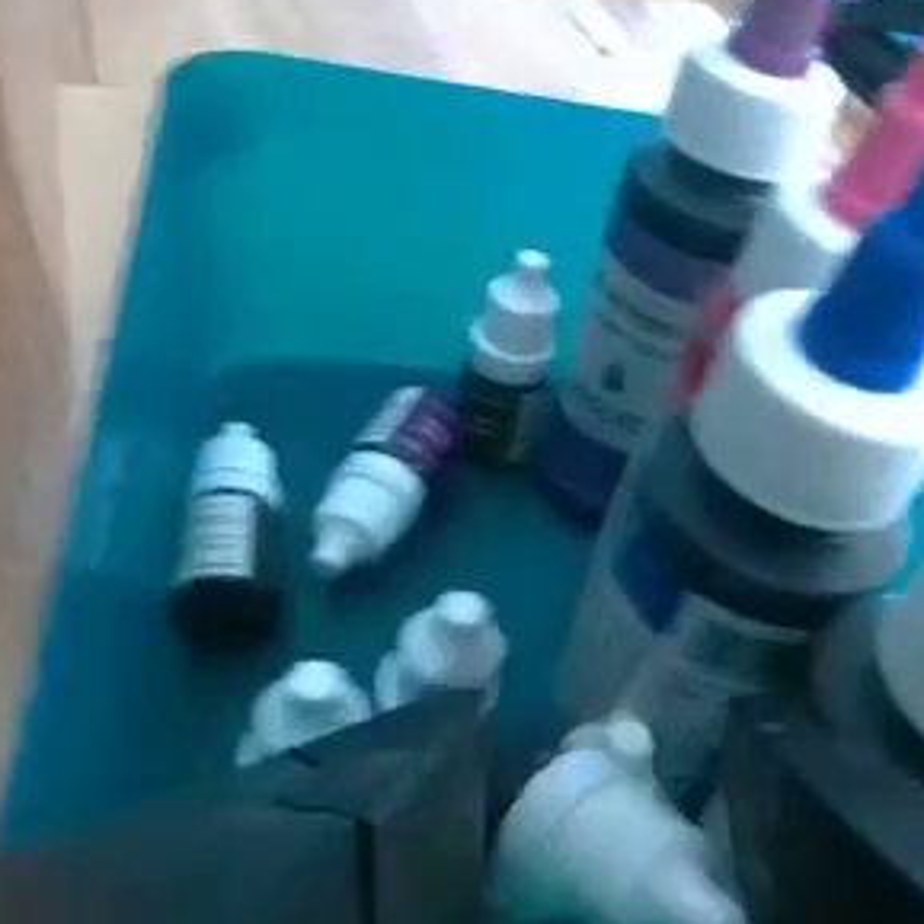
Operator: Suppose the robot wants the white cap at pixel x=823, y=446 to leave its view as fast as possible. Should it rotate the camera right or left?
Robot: left
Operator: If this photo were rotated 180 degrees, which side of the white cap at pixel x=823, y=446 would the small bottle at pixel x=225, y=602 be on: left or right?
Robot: right
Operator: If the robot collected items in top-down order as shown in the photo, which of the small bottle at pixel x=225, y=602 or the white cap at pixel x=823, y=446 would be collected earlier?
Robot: the white cap
